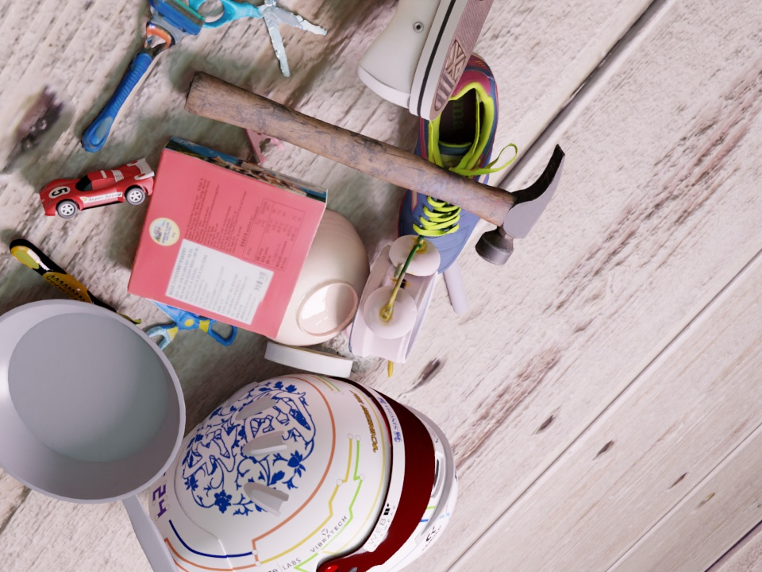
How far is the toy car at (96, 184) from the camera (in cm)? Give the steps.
Endpoints: (41, 204), (154, 176)
True size ≈ 9.5 cm
Size in pixels = sqrt((154 - 41)^2 + (204 - 176)^2) = 116 px
Focal length ≈ 730 px
Depth = focal length * true size / size in pixels = 730 * 9.5 / 116 = 59.8 cm
